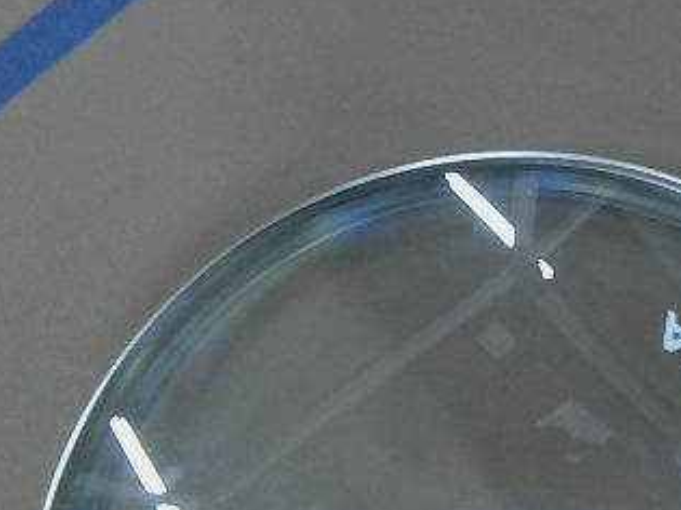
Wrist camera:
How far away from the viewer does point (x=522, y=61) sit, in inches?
about 7.6 in
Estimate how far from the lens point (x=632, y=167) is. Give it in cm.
about 19.0 cm
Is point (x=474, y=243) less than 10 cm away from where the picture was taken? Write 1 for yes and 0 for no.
0
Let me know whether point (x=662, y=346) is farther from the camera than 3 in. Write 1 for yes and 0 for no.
1
